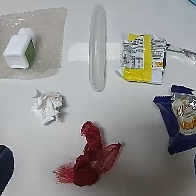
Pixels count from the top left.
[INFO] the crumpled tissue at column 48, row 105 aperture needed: 1.7 inches
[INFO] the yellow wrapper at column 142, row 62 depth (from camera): 13.9 inches
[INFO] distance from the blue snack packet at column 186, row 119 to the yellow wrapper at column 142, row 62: 4.9 inches
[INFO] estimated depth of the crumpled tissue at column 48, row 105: 12.3 inches
